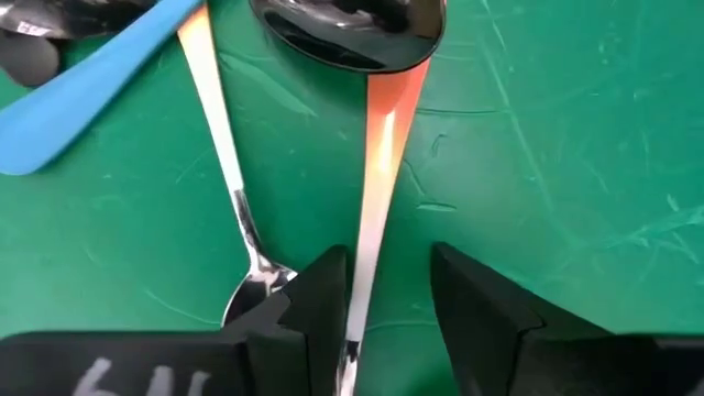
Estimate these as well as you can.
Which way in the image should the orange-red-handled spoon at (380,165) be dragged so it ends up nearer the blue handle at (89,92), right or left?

left

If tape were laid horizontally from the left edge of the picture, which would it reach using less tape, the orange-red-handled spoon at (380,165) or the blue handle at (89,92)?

the blue handle

